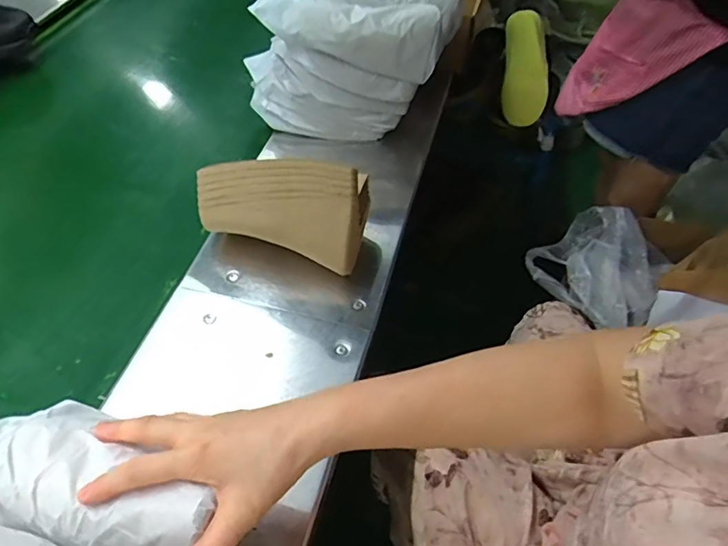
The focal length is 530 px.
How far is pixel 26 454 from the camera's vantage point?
36.6 cm

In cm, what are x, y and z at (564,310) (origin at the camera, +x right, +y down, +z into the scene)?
(30.6, 5.7, 81.0)

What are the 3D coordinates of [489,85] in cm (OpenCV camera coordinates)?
(32.2, -48.2, 136.6)

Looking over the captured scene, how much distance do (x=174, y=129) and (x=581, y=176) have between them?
3.201 ft

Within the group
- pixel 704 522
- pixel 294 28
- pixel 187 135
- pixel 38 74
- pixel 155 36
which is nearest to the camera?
pixel 704 522

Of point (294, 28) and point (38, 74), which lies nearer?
point (294, 28)

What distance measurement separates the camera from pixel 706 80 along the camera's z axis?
2.890ft

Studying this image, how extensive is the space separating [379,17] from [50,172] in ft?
1.767

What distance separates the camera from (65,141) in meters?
0.804

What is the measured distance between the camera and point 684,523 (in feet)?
0.904

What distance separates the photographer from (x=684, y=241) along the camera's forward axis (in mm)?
1055

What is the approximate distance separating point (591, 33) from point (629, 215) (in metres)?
1.286

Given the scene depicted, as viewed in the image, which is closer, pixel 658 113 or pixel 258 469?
pixel 258 469

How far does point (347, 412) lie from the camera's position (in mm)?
352

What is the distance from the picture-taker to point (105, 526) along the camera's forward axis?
1.103ft

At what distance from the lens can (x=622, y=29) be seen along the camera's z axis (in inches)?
37.65

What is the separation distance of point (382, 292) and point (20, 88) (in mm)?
755

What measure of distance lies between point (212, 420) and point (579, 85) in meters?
1.015

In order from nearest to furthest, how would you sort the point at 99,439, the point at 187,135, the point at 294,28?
the point at 99,439
the point at 294,28
the point at 187,135

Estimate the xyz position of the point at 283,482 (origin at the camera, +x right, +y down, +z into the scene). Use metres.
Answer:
(-0.051, 0.133, 0.336)

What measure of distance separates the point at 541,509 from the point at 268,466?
1.302 feet

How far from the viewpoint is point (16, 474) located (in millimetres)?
357

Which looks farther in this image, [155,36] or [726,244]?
[155,36]
